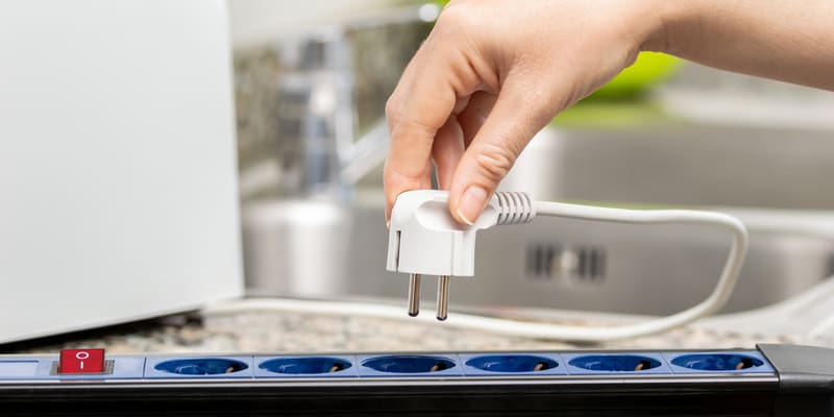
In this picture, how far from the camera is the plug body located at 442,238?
Estimated at 655 millimetres.
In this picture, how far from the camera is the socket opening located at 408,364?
Estimated at 693 millimetres.
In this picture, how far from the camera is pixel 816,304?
Estimated at 968 millimetres.
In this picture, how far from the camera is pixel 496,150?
Estimated at 663 millimetres.
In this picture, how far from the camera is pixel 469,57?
Estimated at 674 millimetres.
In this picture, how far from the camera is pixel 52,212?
Estimated at 792 millimetres.
